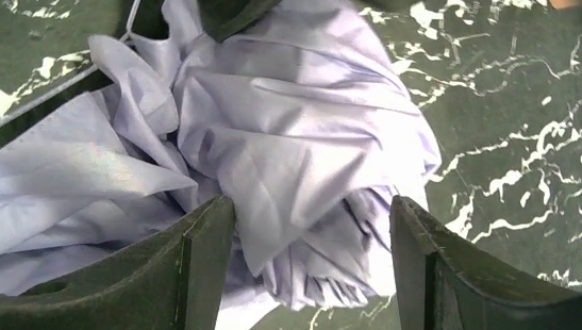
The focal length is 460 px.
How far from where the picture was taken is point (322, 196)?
0.14 m

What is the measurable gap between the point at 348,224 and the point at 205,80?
0.07m

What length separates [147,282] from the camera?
82 mm

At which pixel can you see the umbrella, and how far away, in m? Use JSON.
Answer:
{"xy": [308, 135], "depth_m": 0.148}

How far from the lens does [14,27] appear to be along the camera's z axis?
18.1 cm

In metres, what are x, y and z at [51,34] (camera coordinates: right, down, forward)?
(-0.092, -0.051, 0.186)

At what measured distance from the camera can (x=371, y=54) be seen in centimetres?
16.9

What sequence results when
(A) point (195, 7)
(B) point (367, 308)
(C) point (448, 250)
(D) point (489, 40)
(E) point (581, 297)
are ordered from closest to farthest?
(E) point (581, 297) < (C) point (448, 250) < (A) point (195, 7) < (B) point (367, 308) < (D) point (489, 40)

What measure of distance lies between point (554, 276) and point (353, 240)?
231 mm

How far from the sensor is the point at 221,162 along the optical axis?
0.510 ft

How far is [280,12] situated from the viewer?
0.542ft

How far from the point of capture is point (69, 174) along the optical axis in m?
0.15

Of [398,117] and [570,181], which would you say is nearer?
[398,117]

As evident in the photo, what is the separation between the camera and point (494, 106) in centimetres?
28.0

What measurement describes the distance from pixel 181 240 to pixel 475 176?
21.9 cm

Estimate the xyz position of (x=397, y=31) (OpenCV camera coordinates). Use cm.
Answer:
(5.9, -7.4, 24.8)

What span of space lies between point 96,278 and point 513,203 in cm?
27.4

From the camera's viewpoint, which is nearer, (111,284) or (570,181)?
(111,284)
